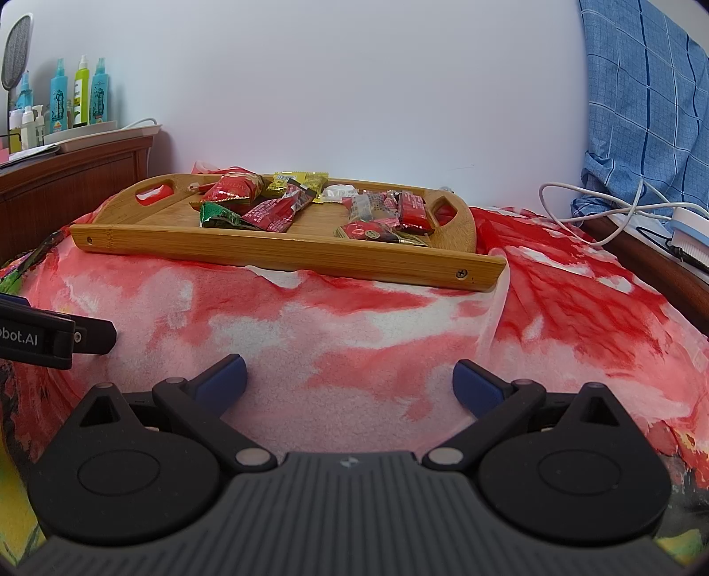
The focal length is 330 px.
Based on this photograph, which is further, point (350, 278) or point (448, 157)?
point (448, 157)

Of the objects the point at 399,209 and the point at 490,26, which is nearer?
the point at 399,209

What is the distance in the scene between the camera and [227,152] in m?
0.650

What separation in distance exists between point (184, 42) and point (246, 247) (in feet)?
2.218

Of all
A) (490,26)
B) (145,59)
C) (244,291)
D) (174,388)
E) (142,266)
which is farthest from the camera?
(145,59)

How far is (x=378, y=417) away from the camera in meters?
0.134

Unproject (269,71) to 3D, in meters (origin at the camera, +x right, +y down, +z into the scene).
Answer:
(-0.169, -0.435, 0.563)

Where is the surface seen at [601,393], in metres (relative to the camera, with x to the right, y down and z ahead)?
(0.070, 0.031, 0.069)

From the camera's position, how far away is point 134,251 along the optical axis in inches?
9.25

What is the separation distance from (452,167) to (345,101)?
0.825 ft

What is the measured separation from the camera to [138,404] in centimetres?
7.2

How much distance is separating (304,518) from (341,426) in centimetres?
9.0

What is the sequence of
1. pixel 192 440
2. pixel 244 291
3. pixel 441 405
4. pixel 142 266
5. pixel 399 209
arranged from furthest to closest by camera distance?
pixel 399 209 > pixel 142 266 > pixel 244 291 > pixel 441 405 > pixel 192 440

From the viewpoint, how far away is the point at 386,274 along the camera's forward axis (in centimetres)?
22.5

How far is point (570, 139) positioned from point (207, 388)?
2.539ft

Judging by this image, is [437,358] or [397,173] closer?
[437,358]

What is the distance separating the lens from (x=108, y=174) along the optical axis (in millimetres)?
471

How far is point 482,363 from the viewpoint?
158mm

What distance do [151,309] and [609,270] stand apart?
48.2 centimetres

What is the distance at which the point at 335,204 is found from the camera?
0.376m

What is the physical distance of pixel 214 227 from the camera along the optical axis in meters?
0.244

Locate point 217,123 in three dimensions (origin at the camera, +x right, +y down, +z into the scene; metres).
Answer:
(-0.293, -0.350, 0.620)

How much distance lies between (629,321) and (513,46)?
1.928ft
